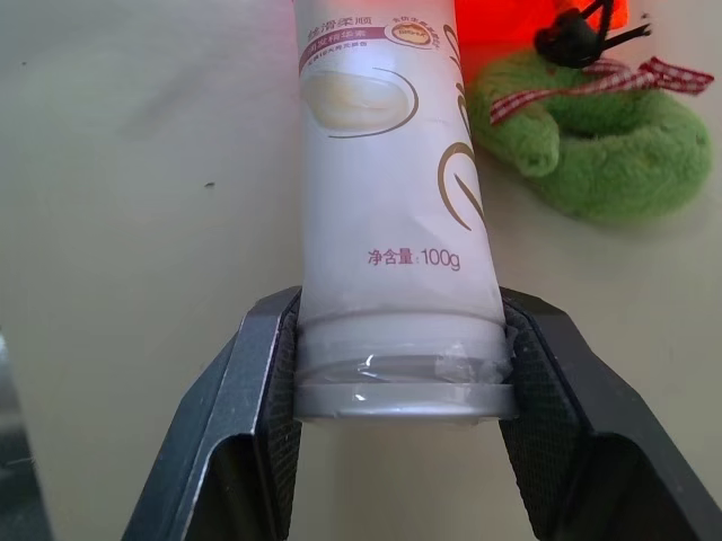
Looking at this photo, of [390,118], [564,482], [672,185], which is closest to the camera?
[564,482]

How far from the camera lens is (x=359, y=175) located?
0.09m

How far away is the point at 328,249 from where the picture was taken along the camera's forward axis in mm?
83

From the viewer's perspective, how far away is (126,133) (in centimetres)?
18.3

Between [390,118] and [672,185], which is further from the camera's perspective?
[672,185]

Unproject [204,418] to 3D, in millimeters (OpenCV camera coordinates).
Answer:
(-20, 20, 60)

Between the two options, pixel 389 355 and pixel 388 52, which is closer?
pixel 389 355

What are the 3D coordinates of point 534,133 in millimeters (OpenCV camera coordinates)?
(56, -43, 139)

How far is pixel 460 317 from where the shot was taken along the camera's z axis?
0.07 m

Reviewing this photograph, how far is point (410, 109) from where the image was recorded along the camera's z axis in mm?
96

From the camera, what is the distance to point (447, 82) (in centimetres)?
10.5

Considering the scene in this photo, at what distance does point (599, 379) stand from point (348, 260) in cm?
4.3

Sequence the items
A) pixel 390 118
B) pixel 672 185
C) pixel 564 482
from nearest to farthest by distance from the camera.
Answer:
1. pixel 564 482
2. pixel 390 118
3. pixel 672 185

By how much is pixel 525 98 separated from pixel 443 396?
0.11m

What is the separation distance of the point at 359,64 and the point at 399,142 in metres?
0.02

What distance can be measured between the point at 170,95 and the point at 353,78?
0.13m

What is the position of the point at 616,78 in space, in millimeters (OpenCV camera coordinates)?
(83, -61, 141)

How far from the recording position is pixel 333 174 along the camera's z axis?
91 millimetres

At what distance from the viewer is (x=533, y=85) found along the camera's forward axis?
146mm

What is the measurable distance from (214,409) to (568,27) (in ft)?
0.50

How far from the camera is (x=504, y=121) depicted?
5.65 inches

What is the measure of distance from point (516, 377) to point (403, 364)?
2.1 centimetres

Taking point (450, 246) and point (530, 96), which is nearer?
point (450, 246)
